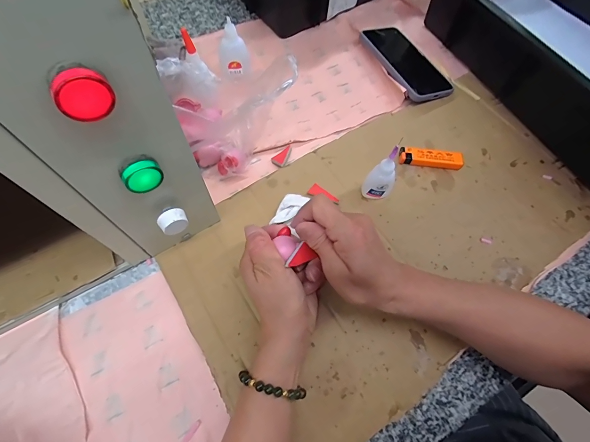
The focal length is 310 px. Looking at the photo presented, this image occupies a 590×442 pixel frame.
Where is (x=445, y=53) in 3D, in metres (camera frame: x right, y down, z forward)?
(0.252, -0.280, 0.524)

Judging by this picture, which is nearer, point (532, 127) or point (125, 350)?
point (125, 350)

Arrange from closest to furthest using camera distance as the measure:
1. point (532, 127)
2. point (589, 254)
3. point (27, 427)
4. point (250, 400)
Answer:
point (250, 400), point (27, 427), point (589, 254), point (532, 127)

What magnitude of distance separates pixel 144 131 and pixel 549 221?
0.462m

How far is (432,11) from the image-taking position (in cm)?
52.5

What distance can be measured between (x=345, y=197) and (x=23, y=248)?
0.369 metres

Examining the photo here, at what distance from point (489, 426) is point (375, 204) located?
0.964 feet

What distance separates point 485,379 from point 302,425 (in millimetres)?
189

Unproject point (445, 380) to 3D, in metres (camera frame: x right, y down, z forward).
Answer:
(0.151, 0.160, 0.313)

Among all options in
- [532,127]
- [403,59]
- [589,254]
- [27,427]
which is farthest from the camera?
[403,59]

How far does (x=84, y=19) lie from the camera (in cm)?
14.6

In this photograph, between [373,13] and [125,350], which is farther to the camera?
[373,13]

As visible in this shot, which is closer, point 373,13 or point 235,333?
point 235,333

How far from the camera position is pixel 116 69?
0.170 metres

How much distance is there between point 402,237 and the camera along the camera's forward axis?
1.221 feet

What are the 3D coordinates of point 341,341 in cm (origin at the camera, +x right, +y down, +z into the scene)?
(4.8, 12.4, 32.2)

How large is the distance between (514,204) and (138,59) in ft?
1.443

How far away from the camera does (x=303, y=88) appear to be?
1.566ft

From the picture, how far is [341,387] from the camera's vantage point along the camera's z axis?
0.304 meters

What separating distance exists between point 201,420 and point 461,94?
545mm

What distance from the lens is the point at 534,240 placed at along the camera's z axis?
380 millimetres

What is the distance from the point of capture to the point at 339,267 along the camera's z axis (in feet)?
0.860

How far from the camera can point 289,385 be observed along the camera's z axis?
0.262 metres
